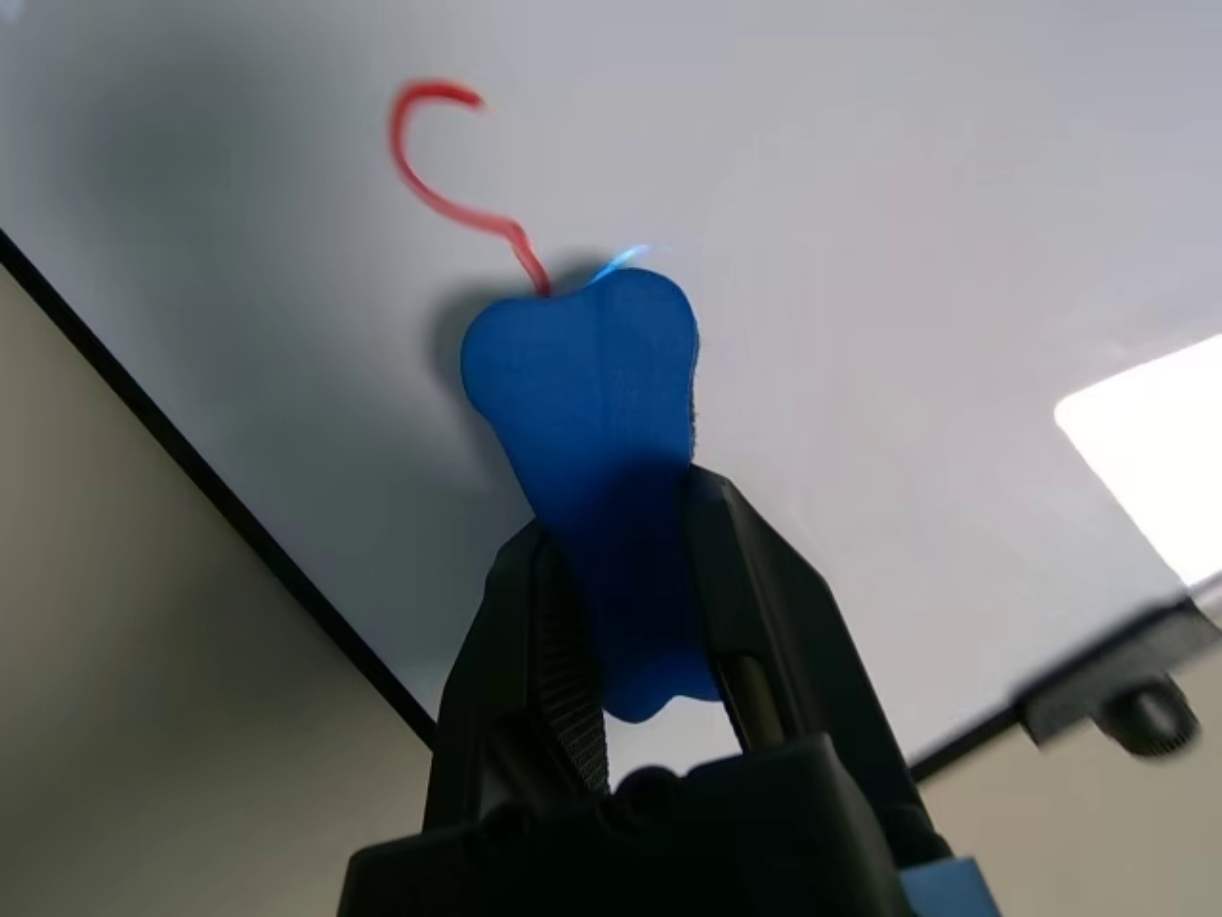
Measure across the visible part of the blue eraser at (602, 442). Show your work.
Real size ≈ 7.5 cm
Edge pixels: (564, 294), (670, 697)
Size in the image = √((670 - 564)² + (697 - 294)²) = 417 px
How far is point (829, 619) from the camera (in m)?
0.090
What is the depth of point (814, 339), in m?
0.144
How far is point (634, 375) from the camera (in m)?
0.122
